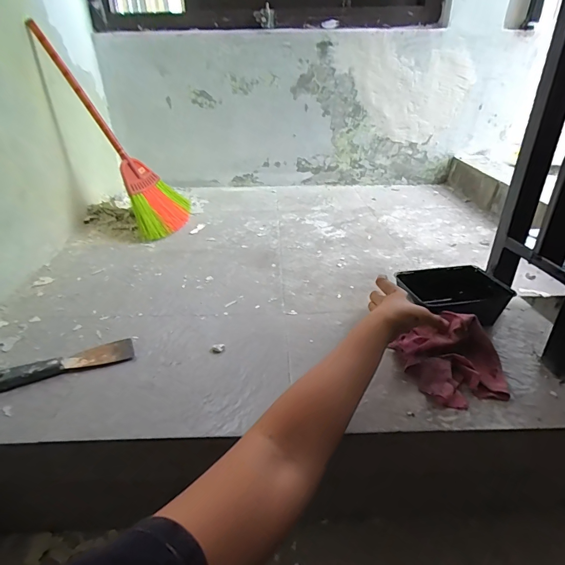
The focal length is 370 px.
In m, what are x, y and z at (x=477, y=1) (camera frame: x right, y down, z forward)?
(0.626, -0.900, 1.184)

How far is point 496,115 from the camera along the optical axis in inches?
53.07

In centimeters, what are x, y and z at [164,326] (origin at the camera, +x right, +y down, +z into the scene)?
(-20.4, 7.6, 64.1)

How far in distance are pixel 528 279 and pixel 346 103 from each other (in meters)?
0.882

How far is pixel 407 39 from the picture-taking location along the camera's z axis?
48.83 inches

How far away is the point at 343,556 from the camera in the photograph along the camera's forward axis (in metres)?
0.517

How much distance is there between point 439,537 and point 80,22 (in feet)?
5.042

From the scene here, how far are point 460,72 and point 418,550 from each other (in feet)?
4.589

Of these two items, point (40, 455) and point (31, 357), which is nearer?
point (40, 455)

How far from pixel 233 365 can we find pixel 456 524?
1.249 ft

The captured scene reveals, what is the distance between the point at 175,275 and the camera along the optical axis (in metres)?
0.803

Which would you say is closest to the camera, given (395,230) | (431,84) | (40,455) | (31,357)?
(40,455)

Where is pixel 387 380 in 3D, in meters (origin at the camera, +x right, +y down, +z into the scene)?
(0.146, 0.136, 0.516)

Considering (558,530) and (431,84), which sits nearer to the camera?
(558,530)

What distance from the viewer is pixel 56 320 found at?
0.652 m

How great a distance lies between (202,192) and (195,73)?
393mm

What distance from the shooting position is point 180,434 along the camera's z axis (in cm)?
44.0

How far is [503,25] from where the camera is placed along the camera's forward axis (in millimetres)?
1219

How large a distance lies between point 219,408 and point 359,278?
0.431 meters

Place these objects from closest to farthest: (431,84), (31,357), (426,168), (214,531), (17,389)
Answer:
1. (214,531)
2. (17,389)
3. (31,357)
4. (431,84)
5. (426,168)

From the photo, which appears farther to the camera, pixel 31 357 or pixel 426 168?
pixel 426 168

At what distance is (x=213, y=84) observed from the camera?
4.173ft

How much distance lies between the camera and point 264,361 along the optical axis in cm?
55.5
